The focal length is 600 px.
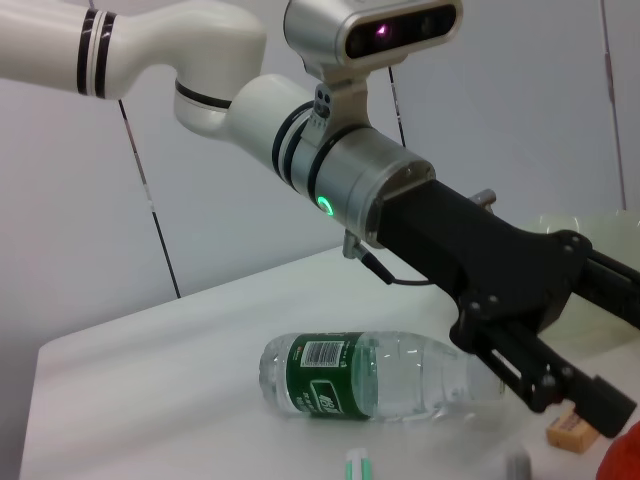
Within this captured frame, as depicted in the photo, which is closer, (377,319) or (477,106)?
(377,319)

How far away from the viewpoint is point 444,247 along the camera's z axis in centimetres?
30.7

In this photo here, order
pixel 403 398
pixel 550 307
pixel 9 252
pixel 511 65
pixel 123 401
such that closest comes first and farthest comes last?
pixel 550 307
pixel 403 398
pixel 123 401
pixel 511 65
pixel 9 252

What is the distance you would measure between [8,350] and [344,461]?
612 mm

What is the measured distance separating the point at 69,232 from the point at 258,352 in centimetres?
37.9

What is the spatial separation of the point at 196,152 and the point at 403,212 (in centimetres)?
59.8

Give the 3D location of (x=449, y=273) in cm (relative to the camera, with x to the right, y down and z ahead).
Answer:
(6.2, 1.6, 30.7)

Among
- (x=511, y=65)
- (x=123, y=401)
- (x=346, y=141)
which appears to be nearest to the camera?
(x=346, y=141)

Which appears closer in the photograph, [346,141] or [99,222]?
[346,141]

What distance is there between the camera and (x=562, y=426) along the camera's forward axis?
36.5 centimetres

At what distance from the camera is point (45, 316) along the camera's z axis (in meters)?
0.836

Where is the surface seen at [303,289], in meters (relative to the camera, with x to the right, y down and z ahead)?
(-0.030, 0.062, 0.781)

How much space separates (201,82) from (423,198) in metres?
0.196

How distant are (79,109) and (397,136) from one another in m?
0.469

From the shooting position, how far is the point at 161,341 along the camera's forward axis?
0.702 m

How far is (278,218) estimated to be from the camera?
93.0 centimetres

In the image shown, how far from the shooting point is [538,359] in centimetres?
26.4

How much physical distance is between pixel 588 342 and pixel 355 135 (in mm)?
269

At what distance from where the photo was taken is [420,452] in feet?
1.283

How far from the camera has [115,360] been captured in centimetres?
67.5

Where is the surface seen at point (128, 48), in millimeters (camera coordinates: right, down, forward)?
(-133, -130, 410)

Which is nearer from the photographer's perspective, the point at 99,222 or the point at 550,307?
the point at 550,307

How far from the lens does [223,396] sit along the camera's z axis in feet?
1.743
